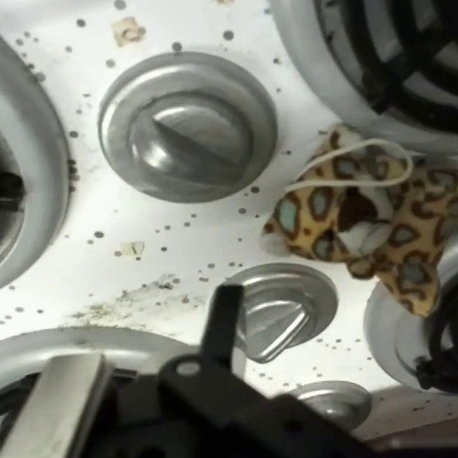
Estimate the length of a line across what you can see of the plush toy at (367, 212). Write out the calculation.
Actual size ≈ 5.3 cm
Edges: (295, 181), (444, 245)
Size in pixels = √((444 - 295)² + (245 - 181)²) = 162 px
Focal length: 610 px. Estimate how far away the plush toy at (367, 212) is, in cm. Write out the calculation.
Depth = focal length × actual size / size in pixels = 610 × 5.3 / 162 = 20.0 cm
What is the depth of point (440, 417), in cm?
34.5
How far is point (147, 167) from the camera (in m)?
0.192
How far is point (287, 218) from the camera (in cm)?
19.8
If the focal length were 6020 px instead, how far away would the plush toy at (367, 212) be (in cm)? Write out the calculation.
Depth = focal length × actual size / size in pixels = 6020 × 5.3 / 162 = 197.0 cm
